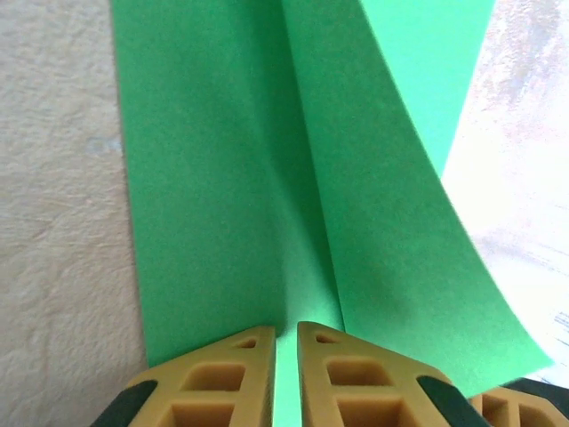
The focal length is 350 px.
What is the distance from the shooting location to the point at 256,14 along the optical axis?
0.199ft

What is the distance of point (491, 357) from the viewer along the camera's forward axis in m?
0.08

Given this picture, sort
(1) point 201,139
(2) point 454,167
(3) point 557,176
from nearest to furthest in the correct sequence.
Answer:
(1) point 201,139
(2) point 454,167
(3) point 557,176

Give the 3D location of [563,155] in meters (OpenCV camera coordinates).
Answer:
(0.150, -0.030, 0.182)

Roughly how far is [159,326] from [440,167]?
0.10m

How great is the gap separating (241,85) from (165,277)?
3.9 centimetres

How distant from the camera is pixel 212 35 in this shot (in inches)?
2.19

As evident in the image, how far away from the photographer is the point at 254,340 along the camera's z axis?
3.17 inches

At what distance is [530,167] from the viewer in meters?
0.16

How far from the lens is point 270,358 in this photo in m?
0.08

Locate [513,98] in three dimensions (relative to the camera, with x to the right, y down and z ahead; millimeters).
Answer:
(84, -41, 124)

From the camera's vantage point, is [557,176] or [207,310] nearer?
[207,310]

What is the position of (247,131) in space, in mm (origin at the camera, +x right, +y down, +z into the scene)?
(-6, -15, 67)

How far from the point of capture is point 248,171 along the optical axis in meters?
0.07

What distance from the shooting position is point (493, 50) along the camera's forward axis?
106 mm

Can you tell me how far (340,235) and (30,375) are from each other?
6.8 cm

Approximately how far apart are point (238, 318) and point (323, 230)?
31 millimetres

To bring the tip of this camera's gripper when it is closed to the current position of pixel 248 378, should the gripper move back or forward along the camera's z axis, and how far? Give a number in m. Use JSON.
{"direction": "back", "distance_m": 0.029}

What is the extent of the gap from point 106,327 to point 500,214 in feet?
0.54

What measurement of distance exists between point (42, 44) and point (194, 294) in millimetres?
49

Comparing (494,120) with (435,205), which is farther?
(494,120)

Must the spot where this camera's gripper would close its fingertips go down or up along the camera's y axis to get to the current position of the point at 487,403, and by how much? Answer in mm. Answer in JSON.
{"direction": "down", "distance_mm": 33}

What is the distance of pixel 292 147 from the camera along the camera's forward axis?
0.251ft

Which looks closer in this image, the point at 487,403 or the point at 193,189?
the point at 193,189

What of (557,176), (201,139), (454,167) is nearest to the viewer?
(201,139)

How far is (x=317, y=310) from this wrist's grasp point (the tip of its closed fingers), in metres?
0.01

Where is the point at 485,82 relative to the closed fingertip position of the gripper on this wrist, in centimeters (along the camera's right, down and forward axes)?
(6.5, -7.5, 1.6)
